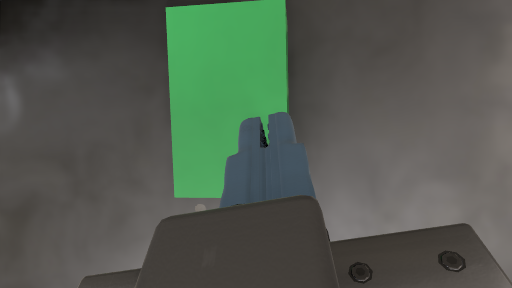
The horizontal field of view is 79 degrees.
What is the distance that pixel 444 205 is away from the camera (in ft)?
0.797

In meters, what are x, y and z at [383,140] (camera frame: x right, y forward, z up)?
(0.101, 0.245, 0.003)

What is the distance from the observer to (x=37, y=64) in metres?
0.277

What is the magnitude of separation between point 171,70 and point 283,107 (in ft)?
0.264

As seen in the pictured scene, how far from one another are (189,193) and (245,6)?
0.131 m

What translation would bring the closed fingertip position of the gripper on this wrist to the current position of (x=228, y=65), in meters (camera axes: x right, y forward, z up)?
(-0.025, 0.047, 0.049)

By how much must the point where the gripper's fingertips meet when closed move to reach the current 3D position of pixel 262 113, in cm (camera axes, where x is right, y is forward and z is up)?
(-0.3, 4.7, 1.7)

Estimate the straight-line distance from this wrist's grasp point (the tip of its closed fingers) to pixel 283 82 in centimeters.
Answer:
5.8

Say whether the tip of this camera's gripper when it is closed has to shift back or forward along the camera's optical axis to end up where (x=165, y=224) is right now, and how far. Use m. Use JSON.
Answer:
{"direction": "back", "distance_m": 0.101}

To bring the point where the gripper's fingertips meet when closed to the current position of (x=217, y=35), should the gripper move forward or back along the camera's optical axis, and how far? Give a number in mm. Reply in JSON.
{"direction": "forward", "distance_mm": 47}

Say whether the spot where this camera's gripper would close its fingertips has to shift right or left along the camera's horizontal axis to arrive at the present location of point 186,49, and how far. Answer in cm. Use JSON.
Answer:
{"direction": "left", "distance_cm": 5.4}

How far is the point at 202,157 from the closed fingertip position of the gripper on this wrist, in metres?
0.071

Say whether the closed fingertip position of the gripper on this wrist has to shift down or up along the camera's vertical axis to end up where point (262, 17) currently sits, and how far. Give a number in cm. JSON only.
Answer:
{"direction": "up", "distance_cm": 7.9}

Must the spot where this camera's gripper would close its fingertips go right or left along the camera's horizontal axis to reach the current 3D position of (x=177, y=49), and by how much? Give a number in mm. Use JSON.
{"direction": "left", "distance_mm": 60}

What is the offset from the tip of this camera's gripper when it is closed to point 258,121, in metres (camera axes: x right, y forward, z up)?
(-0.006, -0.012, 0.008)

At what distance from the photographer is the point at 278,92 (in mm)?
203

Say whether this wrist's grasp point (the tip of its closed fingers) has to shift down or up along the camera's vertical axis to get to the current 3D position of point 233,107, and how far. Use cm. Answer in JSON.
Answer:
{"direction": "up", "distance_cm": 2.1}

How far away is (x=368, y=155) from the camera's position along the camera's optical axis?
9.73 inches

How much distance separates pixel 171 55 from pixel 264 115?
0.248 ft

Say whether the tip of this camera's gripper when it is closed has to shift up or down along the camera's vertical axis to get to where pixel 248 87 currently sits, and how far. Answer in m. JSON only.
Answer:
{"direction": "up", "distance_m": 0.034}
